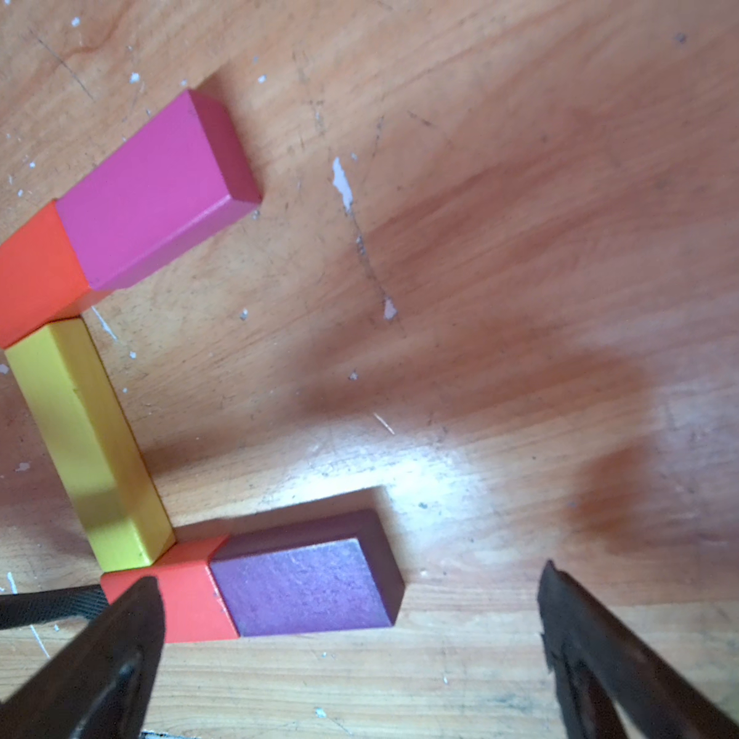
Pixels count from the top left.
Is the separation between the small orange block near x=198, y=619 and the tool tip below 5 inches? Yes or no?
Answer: yes
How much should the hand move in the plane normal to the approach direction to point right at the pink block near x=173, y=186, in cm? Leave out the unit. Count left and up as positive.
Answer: (5, 8)
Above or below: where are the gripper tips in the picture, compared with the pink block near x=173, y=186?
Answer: below
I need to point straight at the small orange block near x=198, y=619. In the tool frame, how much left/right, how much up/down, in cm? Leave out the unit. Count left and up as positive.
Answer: (6, -6)
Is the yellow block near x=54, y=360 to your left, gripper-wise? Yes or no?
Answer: yes
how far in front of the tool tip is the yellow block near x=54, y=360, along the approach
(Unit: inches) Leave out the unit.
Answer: 3
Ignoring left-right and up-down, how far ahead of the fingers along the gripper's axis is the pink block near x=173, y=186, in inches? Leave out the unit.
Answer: 2
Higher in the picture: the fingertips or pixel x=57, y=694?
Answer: the fingertips
